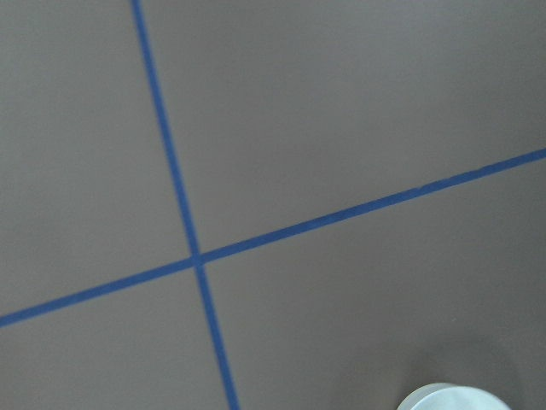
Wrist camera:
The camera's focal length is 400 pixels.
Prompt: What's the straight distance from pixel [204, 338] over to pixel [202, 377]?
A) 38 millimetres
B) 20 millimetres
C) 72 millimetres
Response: A)

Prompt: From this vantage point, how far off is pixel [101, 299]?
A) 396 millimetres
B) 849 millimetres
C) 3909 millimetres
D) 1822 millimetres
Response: A)

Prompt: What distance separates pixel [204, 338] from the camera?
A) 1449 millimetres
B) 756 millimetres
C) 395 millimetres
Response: C)

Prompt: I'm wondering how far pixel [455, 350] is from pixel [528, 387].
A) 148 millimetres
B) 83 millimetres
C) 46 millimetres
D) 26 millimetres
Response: B)

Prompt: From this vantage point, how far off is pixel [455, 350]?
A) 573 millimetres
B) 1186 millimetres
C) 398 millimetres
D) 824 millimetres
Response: C)

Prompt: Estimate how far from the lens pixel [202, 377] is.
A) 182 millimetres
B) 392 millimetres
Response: B)

